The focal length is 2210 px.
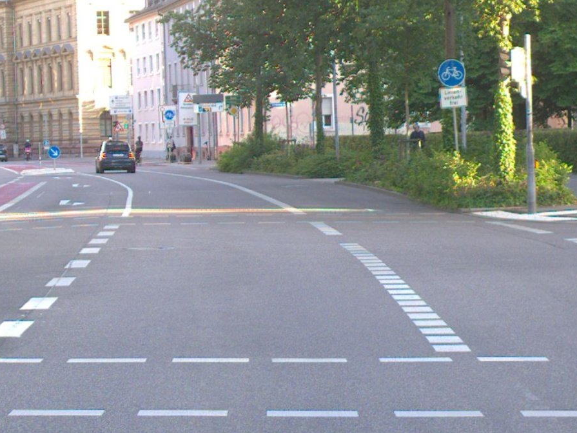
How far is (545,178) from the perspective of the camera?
4408 cm

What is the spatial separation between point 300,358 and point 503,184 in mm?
28815

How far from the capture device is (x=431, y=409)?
12660 millimetres

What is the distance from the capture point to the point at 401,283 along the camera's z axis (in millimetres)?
22444

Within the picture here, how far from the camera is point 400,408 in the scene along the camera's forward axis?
40.9 feet

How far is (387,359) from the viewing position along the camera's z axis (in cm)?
1551

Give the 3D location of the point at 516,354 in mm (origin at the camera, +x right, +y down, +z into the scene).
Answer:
(1612, 969, 15664)

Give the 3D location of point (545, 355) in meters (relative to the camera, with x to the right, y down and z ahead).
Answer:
(1.82, 0.97, 15.67)

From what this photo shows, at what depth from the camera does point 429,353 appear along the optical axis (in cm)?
1574

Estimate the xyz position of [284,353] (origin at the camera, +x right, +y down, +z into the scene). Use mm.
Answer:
(-29, 970, 15757)

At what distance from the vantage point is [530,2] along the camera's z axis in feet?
143

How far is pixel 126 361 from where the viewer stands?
15.2m

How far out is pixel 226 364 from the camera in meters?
15.1
